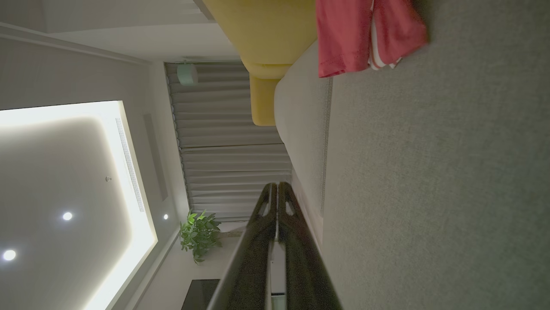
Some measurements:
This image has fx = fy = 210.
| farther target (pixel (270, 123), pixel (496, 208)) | Pixel (270, 123). |
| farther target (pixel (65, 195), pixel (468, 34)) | Pixel (65, 195). |
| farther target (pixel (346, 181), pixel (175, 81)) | Pixel (175, 81). |
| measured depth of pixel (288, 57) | 1.108 metres. |
